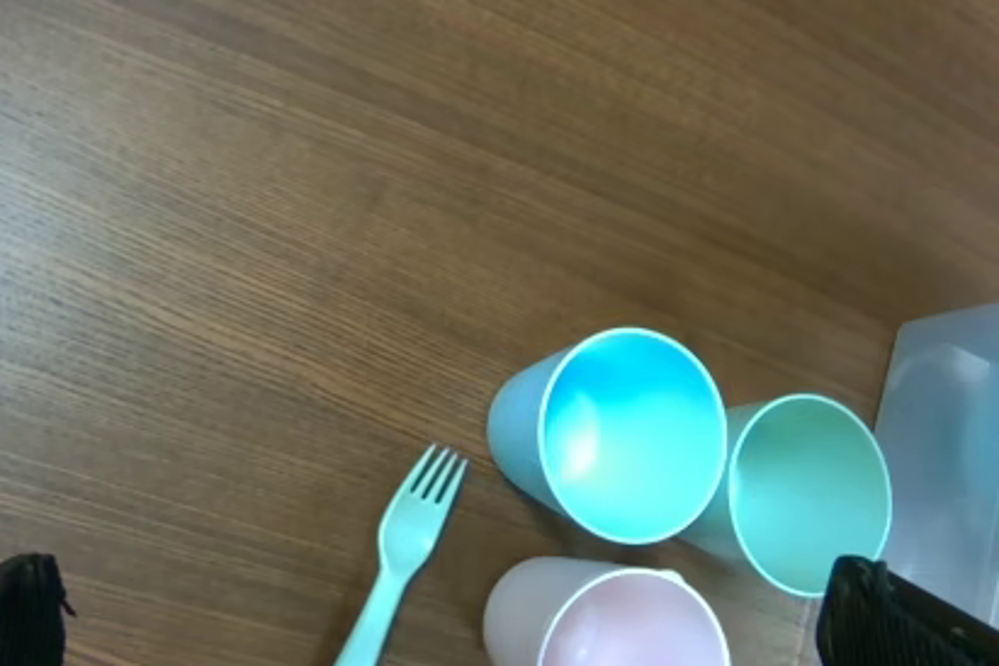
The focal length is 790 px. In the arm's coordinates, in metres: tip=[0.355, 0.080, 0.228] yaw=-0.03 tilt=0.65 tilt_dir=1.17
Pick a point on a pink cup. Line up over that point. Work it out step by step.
Pink cup: at (604, 638)
Going straight down, the gripper lands at: (285, 475)
Gap right in the image ≈ 0.114 m
Gap up in the image ≈ -0.057 m
Image right, in the arm's axes = (cos(yaw), sin(yaw)) = (cos(-0.03), sin(-0.03)) = (1.000, -0.030)
Image up, in the arm's axes = (-sin(yaw), cos(yaw)) = (0.030, 1.000)
Move = gap right × image right + gap up × image up = 0.114 × (1.000, -0.030) + (-0.057) × (0.030, 1.000) = (0.112, -0.060) m
Target = tip + move = (0.355, 0.080) + (0.112, -0.060) = (0.467, 0.020) m
Distance to move = √(0.112² + (-0.060)²) = 0.127 m
Lined up before the move (within 0.02 m)? 0.127 ≥ 0.02, so no
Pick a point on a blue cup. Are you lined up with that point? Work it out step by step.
Blue cup: at (608, 414)
Going straight down, the gripper lands at: (285, 475)
Gap right in the image ≈ 0.139 m
Gap up in the image ≈ 0.027 m
Image right, in the arm's axes = (cos(yaw), sin(yaw)) = (cos(-0.03), sin(-0.03)) = (1.000, -0.030)
Image up, in the arm's axes = (-sin(yaw), cos(yaw)) = (0.030, 1.000)
Move = gap right × image right + gap up × image up = 0.139 × (1.000, -0.030) + 0.027 × (0.030, 1.000) = (0.140, 0.023) m
Target = tip + move = (0.355, 0.080) + (0.140, 0.023) = (0.495, 0.103) m
Distance to move = √(0.140² + 0.023²) = 0.142 m
Lined up (within 0.02 m)? 0.142 ≥ 0.02, so no
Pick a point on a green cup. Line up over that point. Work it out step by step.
Green cup: at (798, 511)
Going straight down, the gripper lands at: (285, 475)
Gap right in the image ≈ 0.212 m
Gap up in the image ≈ -0.014 m
Image right, in the arm's axes = (cos(yaw), sin(yaw)) = (cos(-0.03), sin(-0.03)) = (1.000, -0.030)
Image up, in the arm's axes = (-sin(yaw), cos(yaw)) = (0.030, 1.000)
Move = gap right × image right + gap up × image up = 0.212 × (1.000, -0.030) + (-0.014) × (0.030, 1.000) = (0.212, -0.020) m
Target = tip + move = (0.355, 0.080) + (0.212, -0.020) = (0.567, 0.060) m
Distance to move = √(0.212² + (-0.020)²) = 0.213 m
Lined up before the move (within 0.02 m)? 0.213 ≥ 0.02, so no
